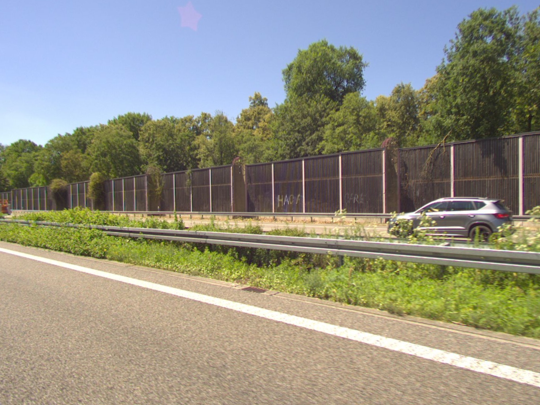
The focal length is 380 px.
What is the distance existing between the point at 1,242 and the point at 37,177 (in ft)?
228

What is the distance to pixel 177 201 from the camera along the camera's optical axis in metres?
46.0

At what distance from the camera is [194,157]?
6962cm

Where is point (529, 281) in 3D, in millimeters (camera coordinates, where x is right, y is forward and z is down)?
(3759, 5423, 1109)

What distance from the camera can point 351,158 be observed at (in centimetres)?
2923

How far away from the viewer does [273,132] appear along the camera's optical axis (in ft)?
169

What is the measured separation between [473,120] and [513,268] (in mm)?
22866

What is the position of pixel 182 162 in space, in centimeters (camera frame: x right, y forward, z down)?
(-1601, 7024, -721)

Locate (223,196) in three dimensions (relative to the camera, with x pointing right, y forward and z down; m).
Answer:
(-4.73, 38.91, -0.59)

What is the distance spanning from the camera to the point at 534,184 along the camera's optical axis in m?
21.5

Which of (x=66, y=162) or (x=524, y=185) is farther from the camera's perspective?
(x=66, y=162)

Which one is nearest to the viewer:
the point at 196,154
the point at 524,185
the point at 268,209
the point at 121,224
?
the point at 121,224

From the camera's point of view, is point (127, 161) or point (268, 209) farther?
point (127, 161)

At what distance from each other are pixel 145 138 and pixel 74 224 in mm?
68772

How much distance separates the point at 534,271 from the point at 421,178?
22695 millimetres

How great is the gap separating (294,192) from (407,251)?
27.3 metres

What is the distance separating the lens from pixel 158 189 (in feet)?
160

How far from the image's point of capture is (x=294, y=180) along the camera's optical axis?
3367 centimetres

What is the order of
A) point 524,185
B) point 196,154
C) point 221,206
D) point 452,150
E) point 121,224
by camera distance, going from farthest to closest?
point 196,154, point 221,206, point 452,150, point 524,185, point 121,224

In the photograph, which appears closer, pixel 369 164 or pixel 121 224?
pixel 121 224

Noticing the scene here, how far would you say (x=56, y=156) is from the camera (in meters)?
78.3

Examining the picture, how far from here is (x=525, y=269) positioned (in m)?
5.29

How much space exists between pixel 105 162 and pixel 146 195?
15.8 m
